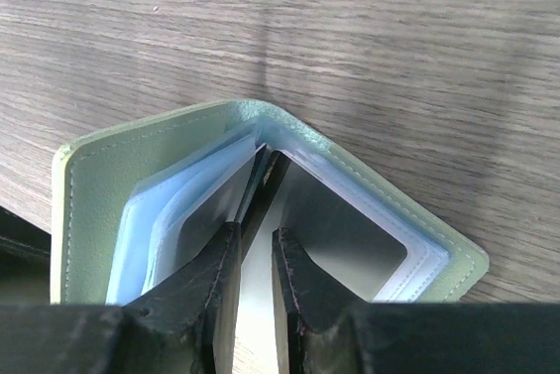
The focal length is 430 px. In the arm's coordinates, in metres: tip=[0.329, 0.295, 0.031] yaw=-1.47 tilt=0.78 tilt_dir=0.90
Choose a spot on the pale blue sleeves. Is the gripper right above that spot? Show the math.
Pale blue sleeves: at (168, 211)
Spot straight below the gripper: (281, 216)
Gap right in the picture ≈ -0.005 m
Gap up in the picture ≈ 0.020 m
Picture right, in the arm's axes = (cos(yaw), sin(yaw)) = (cos(-1.47), sin(-1.47)) = (0.101, -0.995)
Picture up, in the arm's axes = (-sin(yaw), cos(yaw)) = (0.995, 0.101)
Move = gap right × picture right + gap up × picture up = -0.005 × (0.101, -0.995) + 0.020 × (0.995, 0.101) = (0.019, 0.007) m
Goal = tip + move = (0.329, 0.295) + (0.019, 0.007) = (0.348, 0.302) m
Length of the move = √(0.019² + 0.007²) = 0.02025 m
Lined up (within 0.02 m)? 0.02025 ≥ 0.02, so no
